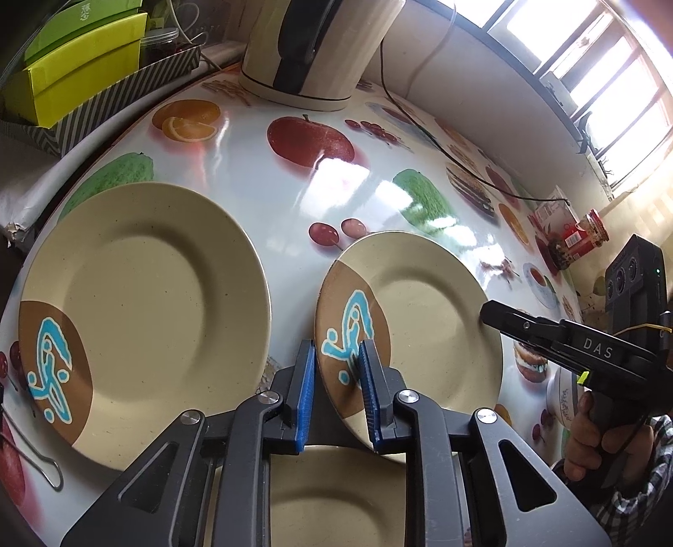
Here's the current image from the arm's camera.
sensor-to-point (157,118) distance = 153 millimetres
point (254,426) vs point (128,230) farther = point (128,230)
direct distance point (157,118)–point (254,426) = 247 millimetres
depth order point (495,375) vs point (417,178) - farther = point (417,178)
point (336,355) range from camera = 117 millimetres
